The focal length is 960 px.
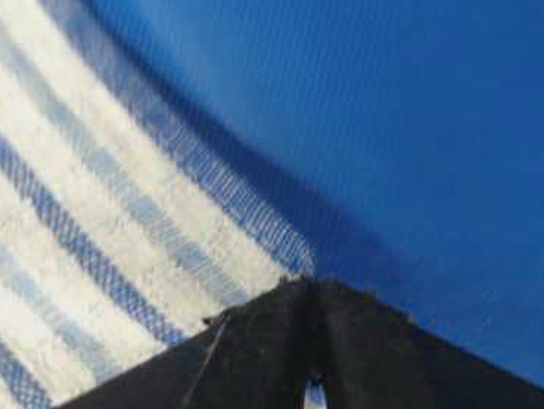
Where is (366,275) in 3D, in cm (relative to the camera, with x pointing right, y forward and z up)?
(1.9, 19.0, -1.4)

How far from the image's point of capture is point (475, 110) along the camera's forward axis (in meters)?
0.194

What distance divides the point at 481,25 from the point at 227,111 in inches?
2.13

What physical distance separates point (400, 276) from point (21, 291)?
75mm

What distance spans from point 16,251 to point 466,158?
0.091 m

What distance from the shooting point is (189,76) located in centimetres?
19.7

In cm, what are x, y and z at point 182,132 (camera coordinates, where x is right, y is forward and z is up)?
(-1.8, 19.4, 1.4)

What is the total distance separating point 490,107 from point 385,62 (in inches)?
0.90

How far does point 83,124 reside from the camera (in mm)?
193

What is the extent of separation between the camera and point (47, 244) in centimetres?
18.8

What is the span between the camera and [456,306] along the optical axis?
0.621 ft

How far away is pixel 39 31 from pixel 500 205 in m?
0.099

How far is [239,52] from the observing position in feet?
0.646

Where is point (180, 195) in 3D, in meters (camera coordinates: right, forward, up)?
(-0.018, 0.190, 0.002)

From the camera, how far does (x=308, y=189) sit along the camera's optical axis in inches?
7.60

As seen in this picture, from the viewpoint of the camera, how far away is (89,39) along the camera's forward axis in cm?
19.8

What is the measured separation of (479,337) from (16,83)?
0.345 ft

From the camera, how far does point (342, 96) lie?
0.195 metres
